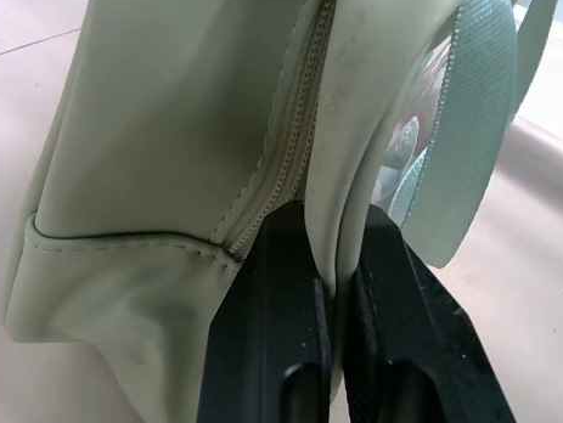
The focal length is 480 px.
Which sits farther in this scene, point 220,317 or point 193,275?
point 193,275

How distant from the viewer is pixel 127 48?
0.075 metres

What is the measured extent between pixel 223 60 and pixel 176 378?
8.6 centimetres

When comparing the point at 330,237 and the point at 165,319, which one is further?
the point at 165,319

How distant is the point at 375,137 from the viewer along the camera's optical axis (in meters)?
0.063

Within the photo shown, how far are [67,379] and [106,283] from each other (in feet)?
0.171

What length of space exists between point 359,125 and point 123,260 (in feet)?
0.213

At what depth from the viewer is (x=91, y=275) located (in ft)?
0.350

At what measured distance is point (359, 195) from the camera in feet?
0.213

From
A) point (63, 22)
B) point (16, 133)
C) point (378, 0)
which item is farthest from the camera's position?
point (63, 22)

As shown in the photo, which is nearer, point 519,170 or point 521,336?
point 521,336

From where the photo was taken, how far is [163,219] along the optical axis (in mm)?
99

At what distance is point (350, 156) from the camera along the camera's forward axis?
0.206 ft

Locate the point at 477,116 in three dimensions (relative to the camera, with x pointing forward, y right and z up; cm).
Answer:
(11.8, 4.9, 2.4)

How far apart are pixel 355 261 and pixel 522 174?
11.86 inches

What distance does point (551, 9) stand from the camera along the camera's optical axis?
6.28 inches

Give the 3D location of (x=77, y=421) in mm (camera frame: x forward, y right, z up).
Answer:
(136, -58, -59)

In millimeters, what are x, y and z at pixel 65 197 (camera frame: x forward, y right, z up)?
(89, -41, 3)

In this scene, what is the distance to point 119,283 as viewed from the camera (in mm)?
110

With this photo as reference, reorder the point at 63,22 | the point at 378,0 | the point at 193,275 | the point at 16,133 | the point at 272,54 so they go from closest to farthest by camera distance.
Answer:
the point at 378,0
the point at 272,54
the point at 193,275
the point at 16,133
the point at 63,22

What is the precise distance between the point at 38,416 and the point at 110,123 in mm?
99

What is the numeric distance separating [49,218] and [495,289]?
207 millimetres

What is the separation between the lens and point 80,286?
11.1 centimetres
